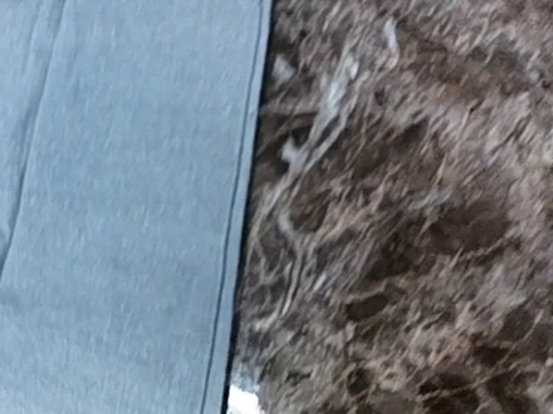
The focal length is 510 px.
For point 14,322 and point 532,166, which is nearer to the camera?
point 532,166

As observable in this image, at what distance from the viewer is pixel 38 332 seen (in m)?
0.146

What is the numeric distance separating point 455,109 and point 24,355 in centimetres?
14.8

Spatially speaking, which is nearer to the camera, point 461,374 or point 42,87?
point 461,374

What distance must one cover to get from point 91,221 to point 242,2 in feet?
0.255

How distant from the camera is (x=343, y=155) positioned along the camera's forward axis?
130mm

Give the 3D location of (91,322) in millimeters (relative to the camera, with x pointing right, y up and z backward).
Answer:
(-54, -35, -142)

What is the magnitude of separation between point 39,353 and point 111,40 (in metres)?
0.102

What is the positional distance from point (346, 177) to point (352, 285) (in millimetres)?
27

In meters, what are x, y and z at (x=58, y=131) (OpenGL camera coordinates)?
(-0.066, 0.023, -0.145)

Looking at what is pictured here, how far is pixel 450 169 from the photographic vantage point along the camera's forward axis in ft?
0.403

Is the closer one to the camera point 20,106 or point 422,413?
point 422,413

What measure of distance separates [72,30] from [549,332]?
16.1 centimetres

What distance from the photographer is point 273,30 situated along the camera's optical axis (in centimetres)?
13.5

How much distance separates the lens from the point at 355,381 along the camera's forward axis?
0.418ft

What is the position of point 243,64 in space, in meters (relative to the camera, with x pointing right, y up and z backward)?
(-0.008, 0.039, -0.135)

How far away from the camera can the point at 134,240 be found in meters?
0.142

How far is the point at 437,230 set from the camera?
0.405 feet

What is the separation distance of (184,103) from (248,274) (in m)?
0.051

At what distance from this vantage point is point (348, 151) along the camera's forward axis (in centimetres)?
12.9

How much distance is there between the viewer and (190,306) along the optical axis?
0.137m
